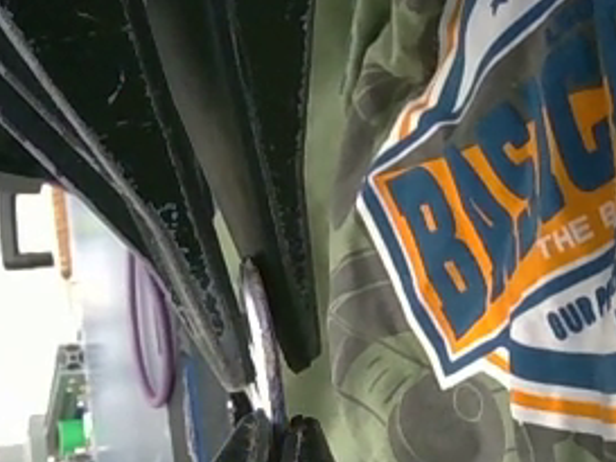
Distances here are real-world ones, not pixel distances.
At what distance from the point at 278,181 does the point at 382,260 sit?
0.09 m

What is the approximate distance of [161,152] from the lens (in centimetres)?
12.9

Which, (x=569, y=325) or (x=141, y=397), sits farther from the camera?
(x=141, y=397)

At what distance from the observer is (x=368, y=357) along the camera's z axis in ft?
0.76

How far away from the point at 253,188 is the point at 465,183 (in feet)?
0.28

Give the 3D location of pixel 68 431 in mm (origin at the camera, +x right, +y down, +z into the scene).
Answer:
(-267, 225, 975)

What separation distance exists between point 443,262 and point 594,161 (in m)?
0.05

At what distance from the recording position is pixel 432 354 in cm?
22.3

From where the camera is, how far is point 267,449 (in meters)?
0.12

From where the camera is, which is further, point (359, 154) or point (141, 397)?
point (141, 397)

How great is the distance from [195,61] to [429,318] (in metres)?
0.11

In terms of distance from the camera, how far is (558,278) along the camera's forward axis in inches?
7.03

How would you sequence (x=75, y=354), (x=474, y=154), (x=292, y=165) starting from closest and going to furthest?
1. (x=292, y=165)
2. (x=474, y=154)
3. (x=75, y=354)

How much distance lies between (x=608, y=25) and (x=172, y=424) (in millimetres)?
406

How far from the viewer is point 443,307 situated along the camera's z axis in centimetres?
21.9

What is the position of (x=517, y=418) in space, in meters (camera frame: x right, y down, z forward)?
(0.045, 0.040, 0.187)

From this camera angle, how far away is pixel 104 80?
0.399ft

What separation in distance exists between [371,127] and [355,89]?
0.01 m

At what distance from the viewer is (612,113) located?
16.6cm

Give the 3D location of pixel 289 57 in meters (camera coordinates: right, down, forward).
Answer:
(-0.003, -0.025, 0.132)

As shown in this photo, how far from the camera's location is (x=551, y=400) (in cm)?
18.0

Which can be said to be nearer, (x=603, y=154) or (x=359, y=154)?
(x=603, y=154)

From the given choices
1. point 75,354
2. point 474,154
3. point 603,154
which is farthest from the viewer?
point 75,354
